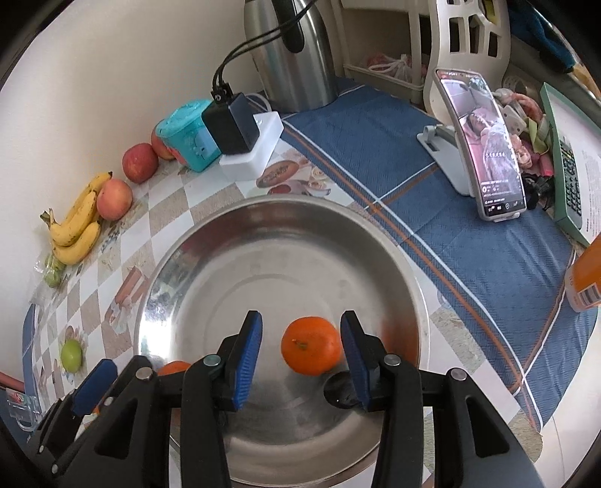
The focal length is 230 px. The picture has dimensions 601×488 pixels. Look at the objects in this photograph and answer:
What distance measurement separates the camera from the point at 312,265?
189mm

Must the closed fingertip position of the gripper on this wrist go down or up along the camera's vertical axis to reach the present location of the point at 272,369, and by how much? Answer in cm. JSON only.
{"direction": "down", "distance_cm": 4.8}

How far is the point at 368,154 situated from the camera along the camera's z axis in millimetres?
238

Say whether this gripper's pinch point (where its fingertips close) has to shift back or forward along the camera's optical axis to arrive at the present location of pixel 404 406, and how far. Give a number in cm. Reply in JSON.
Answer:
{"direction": "back", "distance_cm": 7.8}

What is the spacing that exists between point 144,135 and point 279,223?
0.393 meters

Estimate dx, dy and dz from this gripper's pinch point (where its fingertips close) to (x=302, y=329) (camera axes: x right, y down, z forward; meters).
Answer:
(0.001, 0.007, 0.007)

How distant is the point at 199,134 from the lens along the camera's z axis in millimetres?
252

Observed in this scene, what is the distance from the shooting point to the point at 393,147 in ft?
0.774

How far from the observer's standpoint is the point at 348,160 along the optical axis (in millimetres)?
239

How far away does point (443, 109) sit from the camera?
0.257 metres

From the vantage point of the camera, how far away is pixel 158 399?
0.056m

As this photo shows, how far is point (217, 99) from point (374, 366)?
252 mm

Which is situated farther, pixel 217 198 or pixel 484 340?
pixel 217 198

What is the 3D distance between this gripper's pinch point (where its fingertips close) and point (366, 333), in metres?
0.057

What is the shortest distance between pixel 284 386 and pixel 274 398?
13mm

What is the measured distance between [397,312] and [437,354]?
0.049 meters

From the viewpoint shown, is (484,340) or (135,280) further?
(135,280)

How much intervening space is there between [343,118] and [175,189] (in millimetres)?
263

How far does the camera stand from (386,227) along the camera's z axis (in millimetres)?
191

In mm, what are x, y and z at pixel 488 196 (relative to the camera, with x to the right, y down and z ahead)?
(175, -57, 154)

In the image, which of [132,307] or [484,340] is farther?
[132,307]

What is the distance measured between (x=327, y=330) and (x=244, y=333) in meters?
0.056

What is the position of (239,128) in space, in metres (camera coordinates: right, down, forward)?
(-0.063, -0.135, 0.207)

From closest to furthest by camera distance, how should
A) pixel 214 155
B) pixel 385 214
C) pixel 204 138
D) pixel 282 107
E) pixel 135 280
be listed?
pixel 385 214, pixel 135 280, pixel 204 138, pixel 214 155, pixel 282 107

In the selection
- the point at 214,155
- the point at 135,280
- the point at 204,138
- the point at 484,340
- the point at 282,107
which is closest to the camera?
the point at 484,340

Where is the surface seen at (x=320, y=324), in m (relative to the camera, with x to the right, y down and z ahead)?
(0.013, 0.041, 0.138)

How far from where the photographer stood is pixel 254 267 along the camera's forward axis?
20.2 cm
